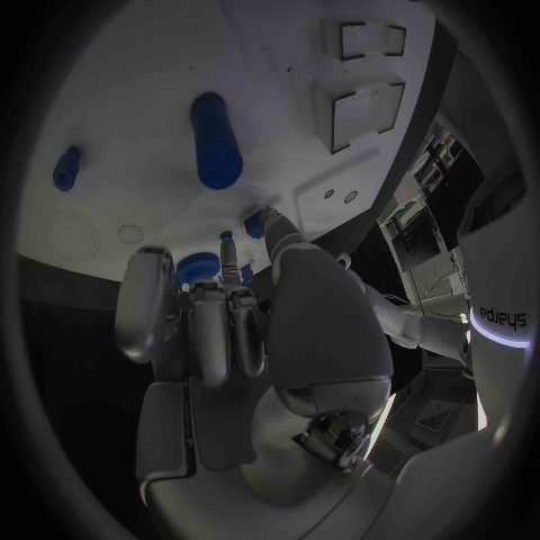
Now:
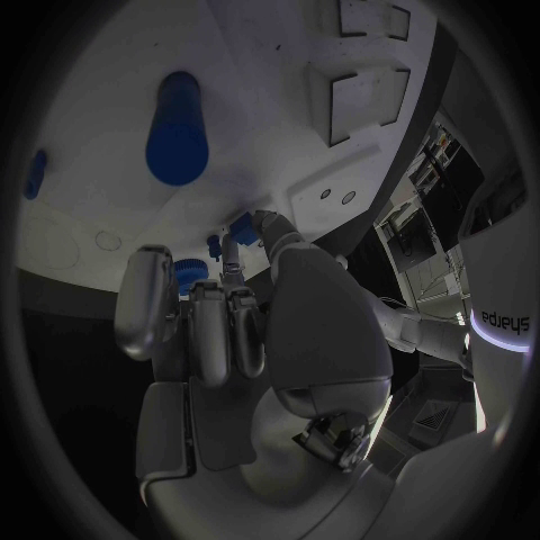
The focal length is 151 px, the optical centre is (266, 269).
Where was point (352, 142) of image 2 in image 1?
[353, 148]
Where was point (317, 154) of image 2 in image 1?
[321, 159]
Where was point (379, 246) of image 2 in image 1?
[384, 244]
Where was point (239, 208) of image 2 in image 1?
[251, 206]
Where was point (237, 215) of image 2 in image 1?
[251, 212]
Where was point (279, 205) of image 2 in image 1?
[287, 203]
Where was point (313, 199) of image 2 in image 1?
[317, 199]
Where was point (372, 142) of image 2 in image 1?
[372, 146]
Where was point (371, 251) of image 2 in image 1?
[376, 249]
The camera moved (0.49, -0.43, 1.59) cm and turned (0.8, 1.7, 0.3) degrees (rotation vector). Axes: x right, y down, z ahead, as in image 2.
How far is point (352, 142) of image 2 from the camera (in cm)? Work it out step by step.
Same point in image 1: (353, 148)
Lens distortion: too large to triangulate
Estimated depth ~ 10.8 cm
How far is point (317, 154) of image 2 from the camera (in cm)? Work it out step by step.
Same point in image 1: (321, 159)
Lens distortion: too large to triangulate
Estimated depth ~ 11.2 cm
